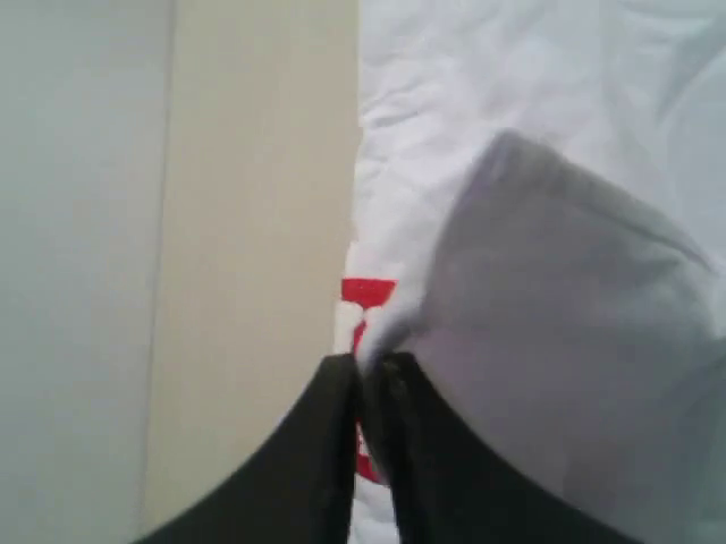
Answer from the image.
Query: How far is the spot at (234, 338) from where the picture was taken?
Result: 388 millimetres.
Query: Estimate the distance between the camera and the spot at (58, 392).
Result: 417 millimetres.
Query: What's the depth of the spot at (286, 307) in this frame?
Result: 348 millimetres.
